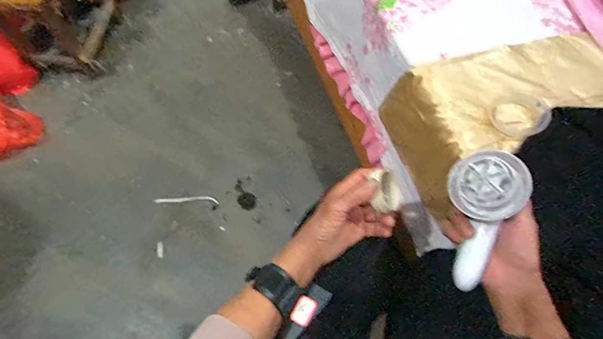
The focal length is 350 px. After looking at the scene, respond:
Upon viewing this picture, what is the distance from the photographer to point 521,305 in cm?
37.7

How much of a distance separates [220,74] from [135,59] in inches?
11.45

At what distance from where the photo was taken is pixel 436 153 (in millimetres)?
570

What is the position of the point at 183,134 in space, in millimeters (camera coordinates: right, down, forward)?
(-373, -109, 1121)

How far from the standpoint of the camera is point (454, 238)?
420mm

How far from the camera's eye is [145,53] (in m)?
1.20

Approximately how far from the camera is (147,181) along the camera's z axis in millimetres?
1025

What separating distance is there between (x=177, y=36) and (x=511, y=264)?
3.954 ft

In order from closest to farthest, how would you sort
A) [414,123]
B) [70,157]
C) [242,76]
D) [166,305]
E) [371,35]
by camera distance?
[414,123]
[371,35]
[166,305]
[70,157]
[242,76]

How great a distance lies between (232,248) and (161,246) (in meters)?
0.19

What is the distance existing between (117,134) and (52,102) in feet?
0.74

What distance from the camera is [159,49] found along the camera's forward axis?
1.21m

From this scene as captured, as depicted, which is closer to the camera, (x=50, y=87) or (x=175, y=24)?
(x=50, y=87)

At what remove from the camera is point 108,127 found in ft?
3.52

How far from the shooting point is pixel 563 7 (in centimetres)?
61.9

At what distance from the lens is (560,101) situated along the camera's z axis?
534 mm

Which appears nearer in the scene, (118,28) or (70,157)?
(70,157)

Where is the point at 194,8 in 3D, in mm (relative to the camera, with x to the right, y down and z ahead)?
(-381, -572, 1261)

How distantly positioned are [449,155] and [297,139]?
2.047 feet

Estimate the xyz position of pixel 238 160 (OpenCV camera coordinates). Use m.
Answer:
(-0.194, -0.026, 1.095)

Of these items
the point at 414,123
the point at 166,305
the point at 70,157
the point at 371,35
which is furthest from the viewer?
the point at 70,157

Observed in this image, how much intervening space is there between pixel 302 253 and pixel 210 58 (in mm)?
953

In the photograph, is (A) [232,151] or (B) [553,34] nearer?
(B) [553,34]
